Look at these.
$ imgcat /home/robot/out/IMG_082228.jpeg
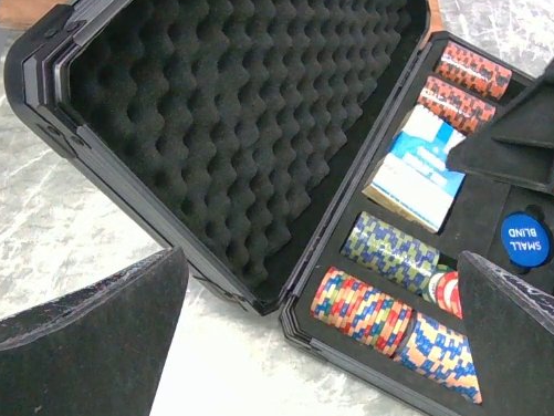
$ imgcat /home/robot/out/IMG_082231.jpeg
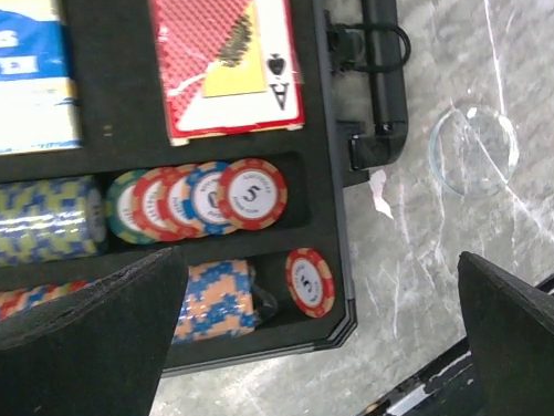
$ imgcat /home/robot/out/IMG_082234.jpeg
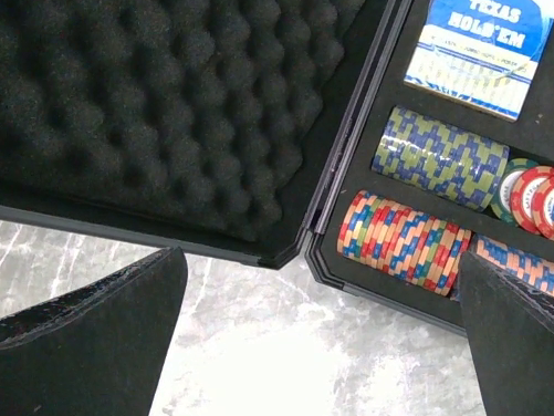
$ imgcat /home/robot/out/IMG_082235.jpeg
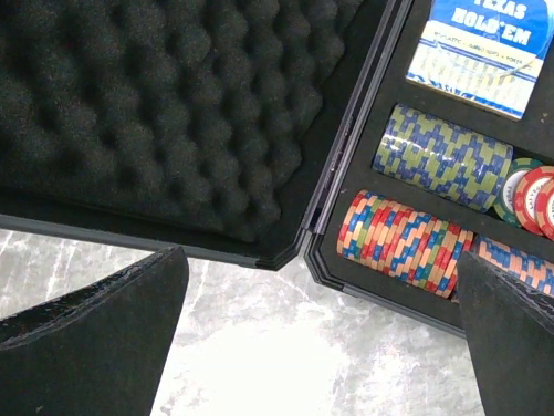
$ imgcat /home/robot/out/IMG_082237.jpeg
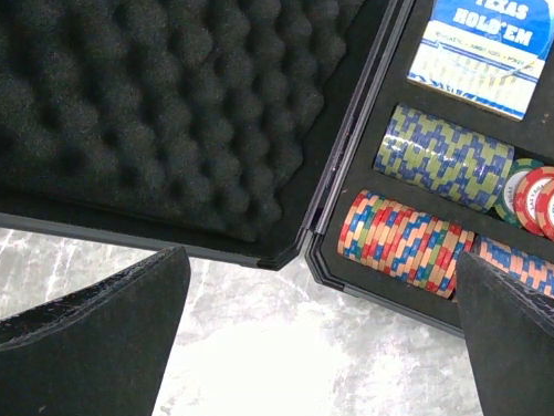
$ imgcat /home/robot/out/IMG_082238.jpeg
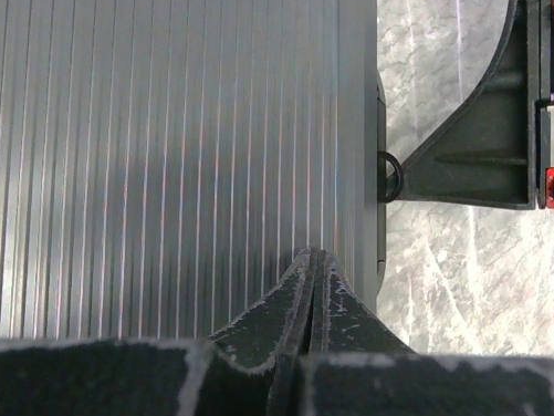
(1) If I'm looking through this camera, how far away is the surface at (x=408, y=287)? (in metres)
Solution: 0.281m
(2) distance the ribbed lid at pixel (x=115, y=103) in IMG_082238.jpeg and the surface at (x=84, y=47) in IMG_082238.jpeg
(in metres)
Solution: 0.016m
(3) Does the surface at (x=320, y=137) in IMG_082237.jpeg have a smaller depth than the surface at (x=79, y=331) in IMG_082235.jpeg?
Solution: No
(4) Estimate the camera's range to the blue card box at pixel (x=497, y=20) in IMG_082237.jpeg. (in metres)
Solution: 0.234m
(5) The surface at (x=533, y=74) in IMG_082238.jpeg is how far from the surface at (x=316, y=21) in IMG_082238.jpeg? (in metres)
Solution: 0.109m
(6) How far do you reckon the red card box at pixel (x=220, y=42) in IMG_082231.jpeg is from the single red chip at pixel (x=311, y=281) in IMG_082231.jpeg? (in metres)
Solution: 0.131m
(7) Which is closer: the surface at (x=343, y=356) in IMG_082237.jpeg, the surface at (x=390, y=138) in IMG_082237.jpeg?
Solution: The surface at (x=390, y=138) in IMG_082237.jpeg
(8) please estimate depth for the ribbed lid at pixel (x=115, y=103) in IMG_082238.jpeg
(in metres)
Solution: 0.136m
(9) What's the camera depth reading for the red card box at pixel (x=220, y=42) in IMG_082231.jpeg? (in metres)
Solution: 0.236m
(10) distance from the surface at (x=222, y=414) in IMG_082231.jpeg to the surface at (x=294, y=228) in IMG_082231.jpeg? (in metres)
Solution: 0.141m
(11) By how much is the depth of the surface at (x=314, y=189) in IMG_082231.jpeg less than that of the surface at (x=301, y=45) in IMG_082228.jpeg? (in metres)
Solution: 0.086m
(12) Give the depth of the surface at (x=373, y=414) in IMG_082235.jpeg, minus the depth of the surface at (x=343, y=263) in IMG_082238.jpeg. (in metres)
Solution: 0.155m
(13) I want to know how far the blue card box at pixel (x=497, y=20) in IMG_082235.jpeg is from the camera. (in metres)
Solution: 0.236m
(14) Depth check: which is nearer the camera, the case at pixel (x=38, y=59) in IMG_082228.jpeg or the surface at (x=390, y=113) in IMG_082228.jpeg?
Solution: The case at pixel (x=38, y=59) in IMG_082228.jpeg
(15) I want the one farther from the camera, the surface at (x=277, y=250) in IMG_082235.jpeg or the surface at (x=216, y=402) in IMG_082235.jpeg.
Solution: The surface at (x=216, y=402) in IMG_082235.jpeg
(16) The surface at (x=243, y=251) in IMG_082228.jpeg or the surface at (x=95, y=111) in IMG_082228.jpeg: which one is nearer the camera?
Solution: The surface at (x=95, y=111) in IMG_082228.jpeg
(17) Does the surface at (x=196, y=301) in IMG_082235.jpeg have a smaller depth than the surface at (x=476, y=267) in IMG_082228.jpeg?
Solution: No
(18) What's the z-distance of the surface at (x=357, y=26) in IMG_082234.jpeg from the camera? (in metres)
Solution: 0.268m
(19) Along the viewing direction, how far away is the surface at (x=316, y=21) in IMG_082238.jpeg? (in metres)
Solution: 0.158m
